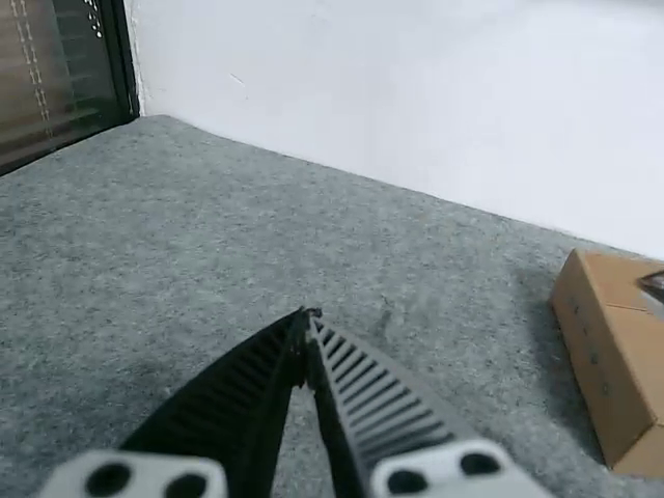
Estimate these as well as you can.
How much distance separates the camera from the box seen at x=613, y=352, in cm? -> It's about 27.7 cm away.
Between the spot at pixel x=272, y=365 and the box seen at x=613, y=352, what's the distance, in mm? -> roughly 249 mm
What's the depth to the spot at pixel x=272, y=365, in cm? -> The spot at pixel x=272, y=365 sits about 10.9 cm away.
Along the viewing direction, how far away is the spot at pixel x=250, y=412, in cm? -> Roughly 9.4 cm.
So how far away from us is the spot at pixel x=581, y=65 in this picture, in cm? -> 38.9 cm from the camera.
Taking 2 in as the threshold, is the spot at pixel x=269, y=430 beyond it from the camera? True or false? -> True
